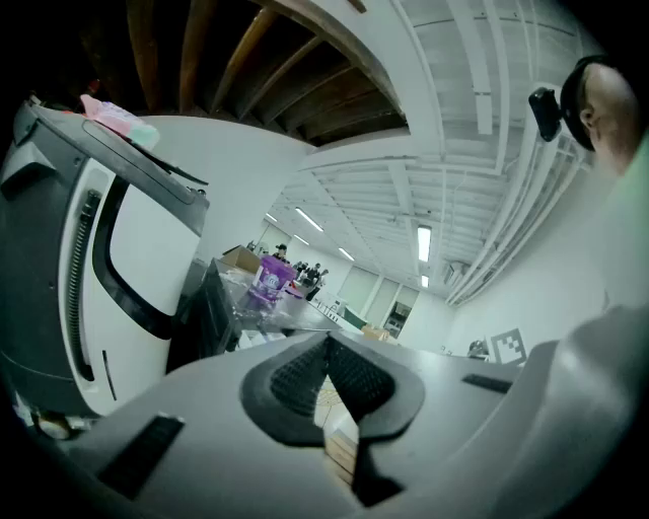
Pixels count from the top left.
Along the camera's viewing axis, the tub @ (271, 278) is 572 mm out.
The direct distance between the tub @ (271, 278) and the spot at (257, 286) works out to 70 mm.
In camera coordinates, the spot at (190, 299) has a depth of 665 mm.
The actual distance between the spot at (234, 343) and the spot at (199, 168) is close to 1514 mm.
Measured from the camera, the spot at (234, 343) is 343 mm away.
The distance between the lens and the spot at (199, 168) is 1012 mm.
